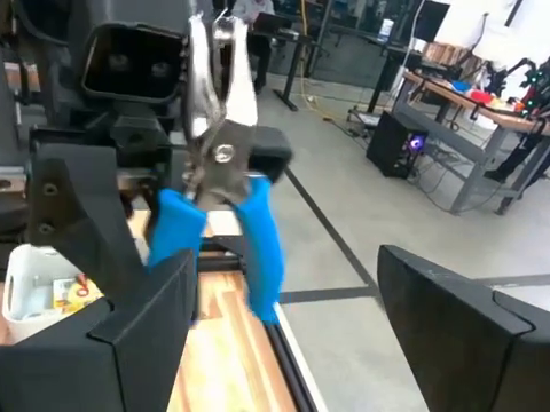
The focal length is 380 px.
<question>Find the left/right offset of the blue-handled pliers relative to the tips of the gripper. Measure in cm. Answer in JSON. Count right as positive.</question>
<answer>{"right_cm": -2.3}</answer>
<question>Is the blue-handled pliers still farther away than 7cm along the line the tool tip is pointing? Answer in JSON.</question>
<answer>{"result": false}</answer>
